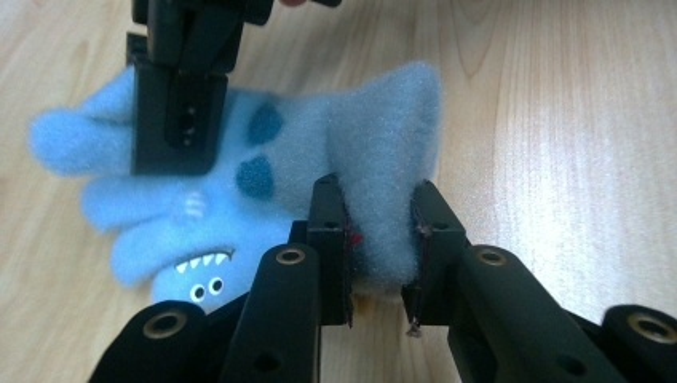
Query: How far is the point at [661, 182] to the point at [468, 267], in centimeters? Reply in plain English.
Result: About 9.9 cm.
Query: I want to know how far the point at [556, 122] is from the point at [216, 240]. Report lengths in centimeters. Reply in plain English.
Result: That's roughly 13.1 cm.
Query: Could you tell me how far apart the point at [292, 272] and the point at [366, 318] really are, in centimeters? Reply in plain English.
Result: 6.1 cm or so.
